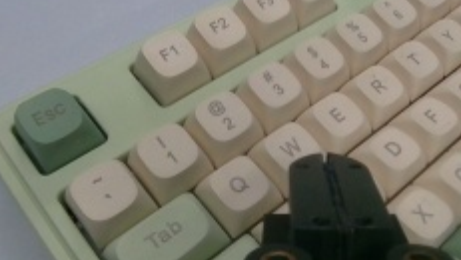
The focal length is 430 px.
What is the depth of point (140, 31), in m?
0.189
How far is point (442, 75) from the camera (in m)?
0.150
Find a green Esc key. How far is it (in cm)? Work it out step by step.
Pixel: (56, 131)
Edge pixels: (36, 94), (74, 158)
Apparent size = sqrt((74 - 36)**2 + (158 - 94)**2) = 74 px
True size ~ 2.0 cm
Depth = focal length * true size / apparent size = 430 * 2.0 / 74 = 11.6 cm
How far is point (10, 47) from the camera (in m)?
0.179
